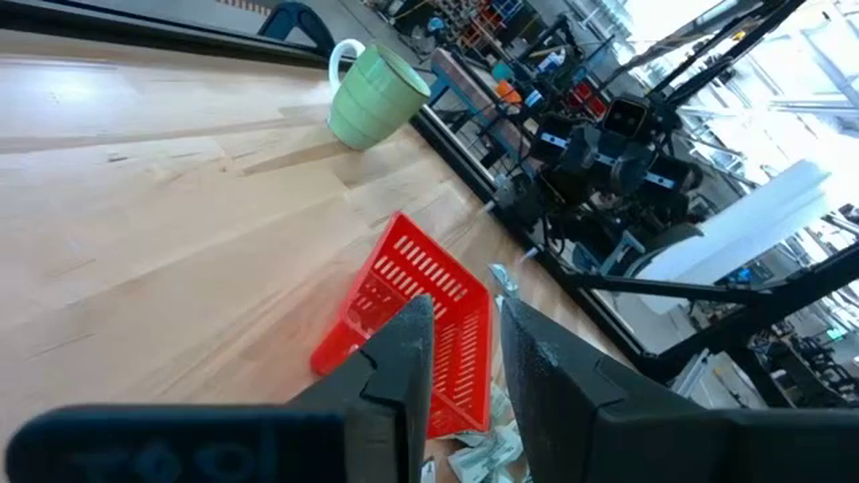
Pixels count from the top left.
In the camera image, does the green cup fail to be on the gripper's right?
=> yes
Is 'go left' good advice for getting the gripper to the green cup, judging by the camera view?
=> yes
